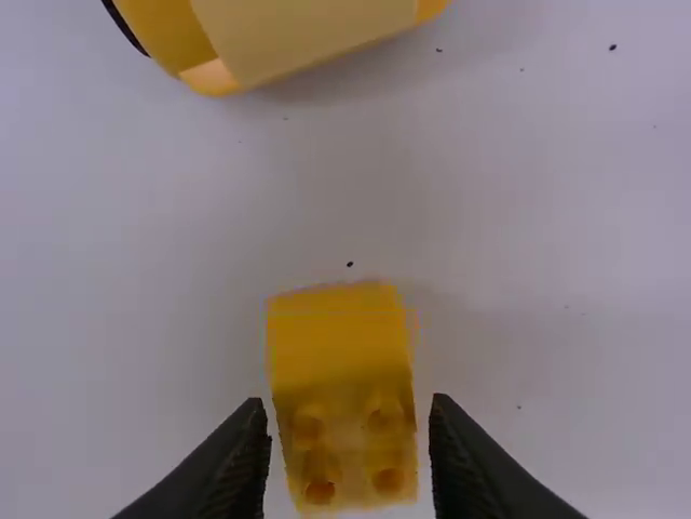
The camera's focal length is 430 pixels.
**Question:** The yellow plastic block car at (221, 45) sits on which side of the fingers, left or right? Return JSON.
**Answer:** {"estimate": "left"}

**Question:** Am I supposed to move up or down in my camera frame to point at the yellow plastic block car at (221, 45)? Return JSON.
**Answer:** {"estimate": "up"}

